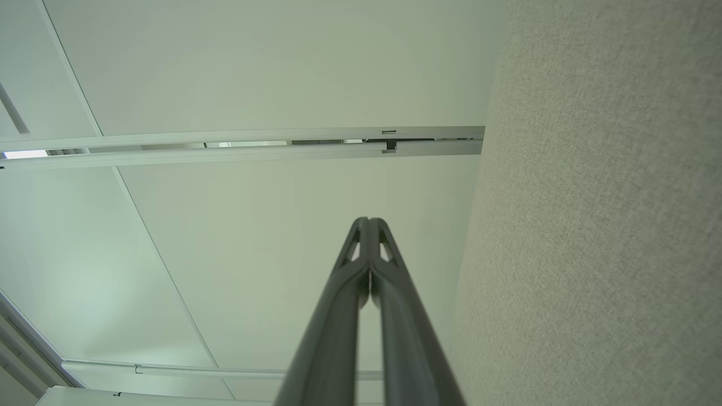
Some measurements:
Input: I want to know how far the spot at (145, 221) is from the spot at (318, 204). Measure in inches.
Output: 15.3 in
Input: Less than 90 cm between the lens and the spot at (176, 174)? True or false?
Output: true
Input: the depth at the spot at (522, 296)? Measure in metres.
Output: 0.222 m
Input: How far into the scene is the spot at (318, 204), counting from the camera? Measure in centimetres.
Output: 53.7 cm
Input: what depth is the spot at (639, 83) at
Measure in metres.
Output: 0.123 m
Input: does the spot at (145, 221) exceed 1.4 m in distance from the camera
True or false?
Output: false
